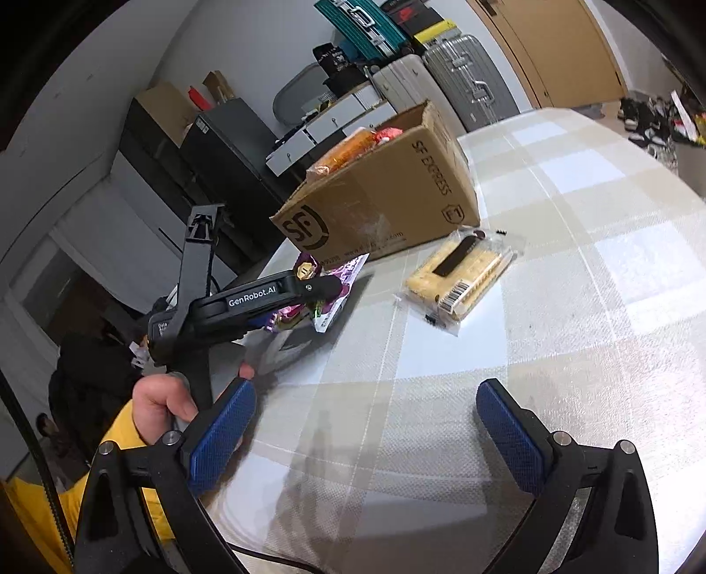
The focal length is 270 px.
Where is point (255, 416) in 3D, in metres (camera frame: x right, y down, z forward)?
(-0.121, 0.126, 0.266)

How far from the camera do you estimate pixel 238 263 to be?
302.0 cm

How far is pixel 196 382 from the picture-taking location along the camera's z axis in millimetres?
186

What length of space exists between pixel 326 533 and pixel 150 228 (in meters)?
4.188

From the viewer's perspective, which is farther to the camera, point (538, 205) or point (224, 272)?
point (224, 272)

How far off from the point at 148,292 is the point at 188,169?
178.8cm

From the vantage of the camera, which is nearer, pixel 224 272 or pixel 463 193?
pixel 463 193

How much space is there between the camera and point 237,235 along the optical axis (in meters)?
2.654

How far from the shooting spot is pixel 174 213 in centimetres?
259.3

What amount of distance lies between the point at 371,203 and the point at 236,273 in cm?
337.1

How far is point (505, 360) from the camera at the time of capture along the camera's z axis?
152 mm

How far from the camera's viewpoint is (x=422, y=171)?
209 millimetres

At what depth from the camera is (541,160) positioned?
24.7cm

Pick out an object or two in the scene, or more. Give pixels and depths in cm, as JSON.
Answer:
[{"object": "box", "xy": [380, 194], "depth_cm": 24.0}, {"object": "biscuit pack", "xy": [459, 274], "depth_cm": 19.2}, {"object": "purple bag", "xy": [349, 270], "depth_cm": 25.9}]

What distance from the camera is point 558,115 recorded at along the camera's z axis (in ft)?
0.950

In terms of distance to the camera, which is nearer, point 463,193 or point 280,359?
point 463,193

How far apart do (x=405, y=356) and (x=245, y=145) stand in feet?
7.893

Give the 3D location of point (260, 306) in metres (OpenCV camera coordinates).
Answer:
(-0.078, 0.002, 0.195)
